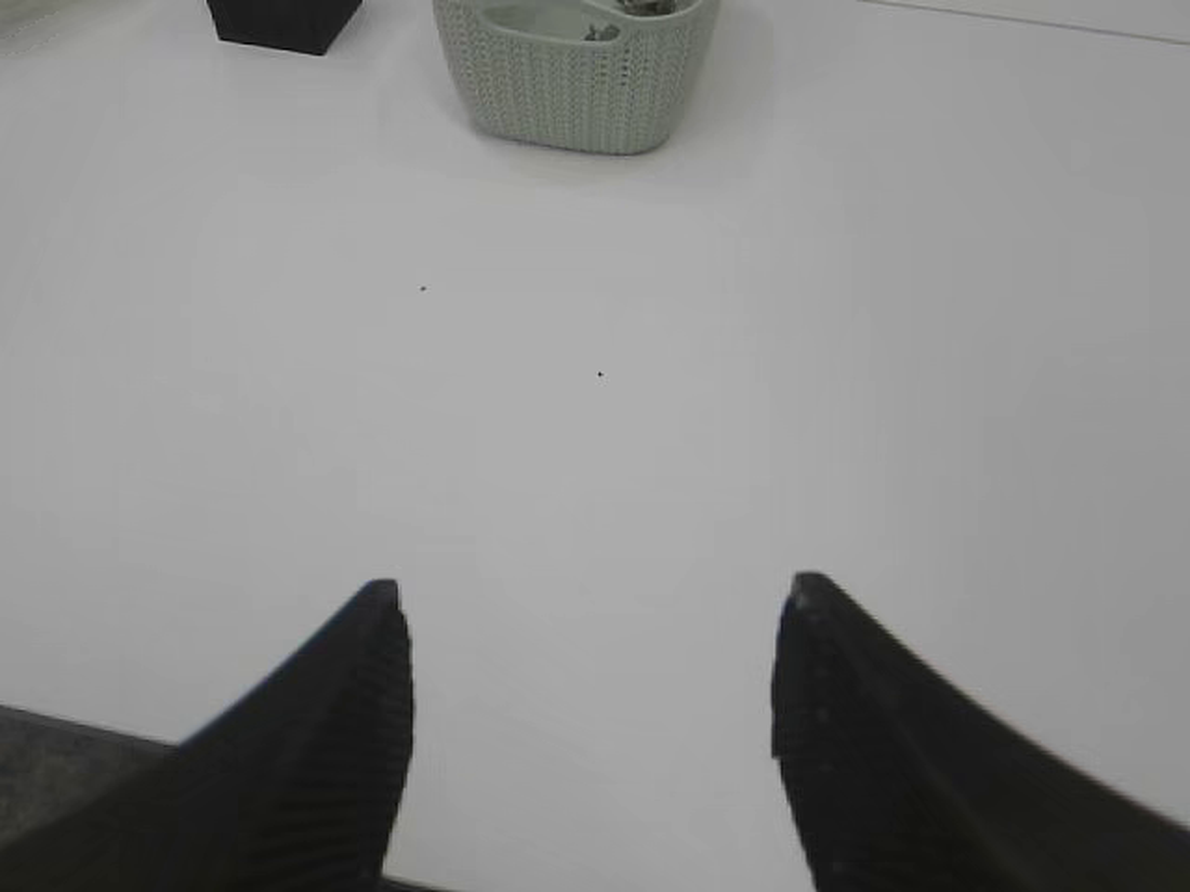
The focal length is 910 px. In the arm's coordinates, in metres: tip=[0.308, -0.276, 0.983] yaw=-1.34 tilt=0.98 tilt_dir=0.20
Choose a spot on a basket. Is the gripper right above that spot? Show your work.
Basket: at (568, 86)
Where the gripper would land: (552, 830)
Gap right in the picture ≈ 0.005 m
Gap up in the picture ≈ 0.355 m
Picture right, in the arm's axes = (cos(yaw), sin(yaw)) = (cos(-1.34), sin(-1.34)) = (0.229, -0.973)
Picture up, in the arm's axes = (-sin(yaw), cos(yaw)) = (0.973, 0.229)
Move = gap right · picture right + gap up · picture up = 0.005 · (0.229, -0.973) + 0.355 · (0.973, 0.229) = (0.347, 0.076) m
Target = tip + move = (0.308, -0.276) + (0.347, 0.076) = (0.655, -0.200) m
Length of the move = √(0.347² + 0.076²) = 0.355 m
Lined up (within 0.02 m)? 0.355 ≥ 0.02, so no
